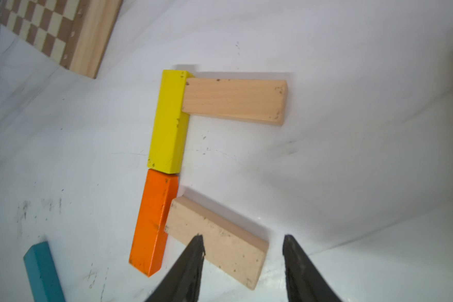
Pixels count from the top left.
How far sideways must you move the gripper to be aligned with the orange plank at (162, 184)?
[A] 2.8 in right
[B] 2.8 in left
[B] 2.8 in left
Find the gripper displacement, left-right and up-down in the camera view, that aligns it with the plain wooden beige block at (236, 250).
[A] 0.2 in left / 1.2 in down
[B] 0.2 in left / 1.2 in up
[A] 0.2 in left / 1.2 in down
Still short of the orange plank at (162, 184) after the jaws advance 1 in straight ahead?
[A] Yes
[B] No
[A] Yes
